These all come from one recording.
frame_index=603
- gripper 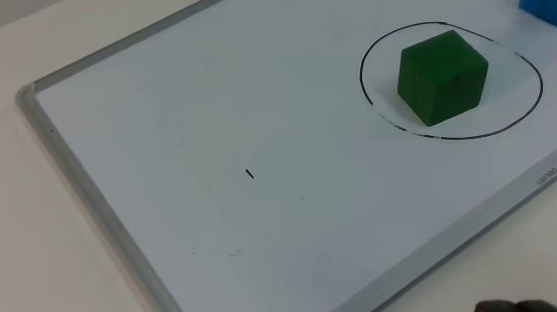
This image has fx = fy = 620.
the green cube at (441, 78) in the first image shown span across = 2.9 inches
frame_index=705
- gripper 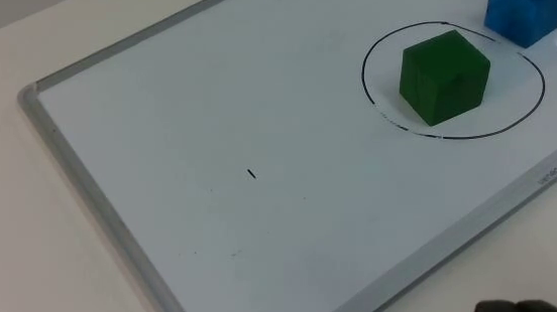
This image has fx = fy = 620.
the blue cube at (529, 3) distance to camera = 21.2 inches
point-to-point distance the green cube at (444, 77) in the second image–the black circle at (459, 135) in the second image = 2.1 inches
